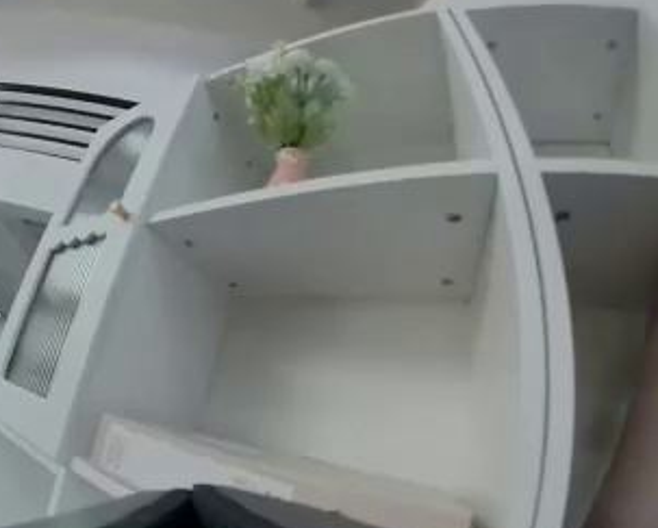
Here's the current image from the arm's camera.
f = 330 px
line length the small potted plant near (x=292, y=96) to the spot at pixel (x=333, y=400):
424 millimetres
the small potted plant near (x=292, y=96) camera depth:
455 millimetres
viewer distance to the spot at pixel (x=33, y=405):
259 millimetres
